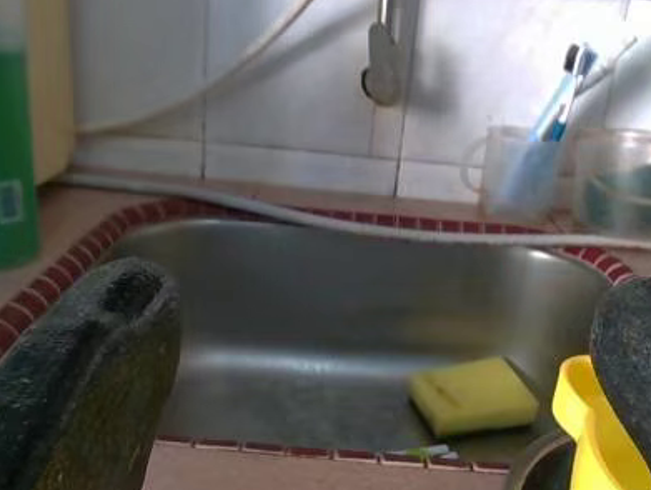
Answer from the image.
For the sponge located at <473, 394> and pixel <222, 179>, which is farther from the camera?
pixel <222, 179>
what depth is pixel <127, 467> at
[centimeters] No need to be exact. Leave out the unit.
8
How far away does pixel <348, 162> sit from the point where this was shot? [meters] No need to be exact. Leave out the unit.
0.66
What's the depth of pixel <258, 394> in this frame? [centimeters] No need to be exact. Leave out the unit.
60
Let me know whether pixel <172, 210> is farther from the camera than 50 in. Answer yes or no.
no
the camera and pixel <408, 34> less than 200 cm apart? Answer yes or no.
yes
